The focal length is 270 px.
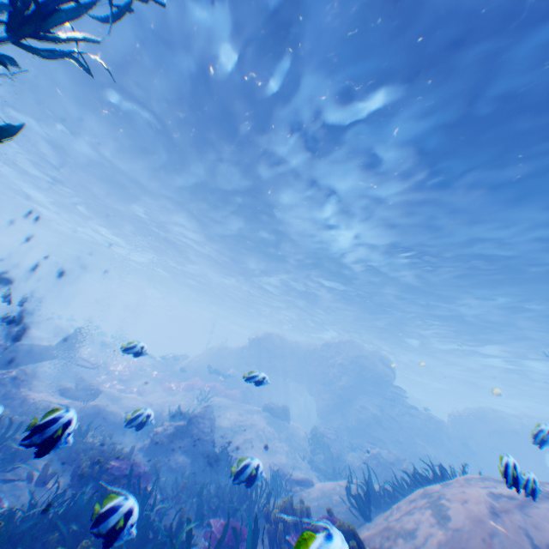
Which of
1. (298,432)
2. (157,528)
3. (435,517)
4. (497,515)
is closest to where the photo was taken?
(497,515)

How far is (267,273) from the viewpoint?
81.2ft

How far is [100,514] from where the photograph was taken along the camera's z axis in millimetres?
3125

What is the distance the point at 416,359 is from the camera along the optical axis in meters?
35.9

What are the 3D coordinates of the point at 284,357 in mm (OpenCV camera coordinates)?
(952, 7991, 26500)

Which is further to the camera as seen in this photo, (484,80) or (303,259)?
(303,259)

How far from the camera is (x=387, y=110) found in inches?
347

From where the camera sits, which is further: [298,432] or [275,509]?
[298,432]

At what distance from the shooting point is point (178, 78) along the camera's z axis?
10086 mm

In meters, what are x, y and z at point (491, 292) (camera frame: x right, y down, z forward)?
(12.86, 1.04, 16.30)

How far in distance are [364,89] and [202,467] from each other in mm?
14110

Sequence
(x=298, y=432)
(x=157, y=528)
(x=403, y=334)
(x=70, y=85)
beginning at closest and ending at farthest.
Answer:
(x=157, y=528)
(x=70, y=85)
(x=298, y=432)
(x=403, y=334)

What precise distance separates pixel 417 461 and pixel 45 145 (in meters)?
32.0

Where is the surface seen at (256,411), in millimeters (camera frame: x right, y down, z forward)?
(-1160, 9026, 18109)

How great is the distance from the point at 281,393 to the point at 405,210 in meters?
23.5

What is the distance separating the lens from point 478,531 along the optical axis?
13.8 feet

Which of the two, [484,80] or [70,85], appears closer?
[484,80]

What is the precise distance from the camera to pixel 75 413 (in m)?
2.77

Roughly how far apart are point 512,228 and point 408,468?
12427mm

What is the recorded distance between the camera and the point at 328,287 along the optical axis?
23.4 metres

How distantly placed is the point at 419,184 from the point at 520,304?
1193cm

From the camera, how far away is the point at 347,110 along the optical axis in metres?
9.20

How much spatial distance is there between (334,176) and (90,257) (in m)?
42.4
